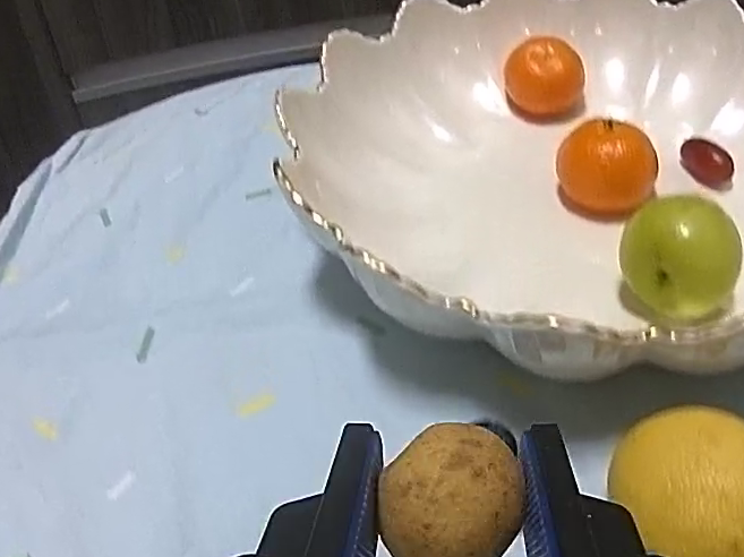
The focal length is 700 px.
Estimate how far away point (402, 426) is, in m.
0.247
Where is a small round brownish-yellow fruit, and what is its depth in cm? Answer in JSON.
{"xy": [447, 497], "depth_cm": 10.2}
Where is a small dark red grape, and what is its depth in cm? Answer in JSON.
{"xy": [699, 155], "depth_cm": 32.8}
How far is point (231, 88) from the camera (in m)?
0.458
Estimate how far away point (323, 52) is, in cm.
33.6
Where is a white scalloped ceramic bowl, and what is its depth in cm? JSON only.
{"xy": [416, 176], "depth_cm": 34.8}
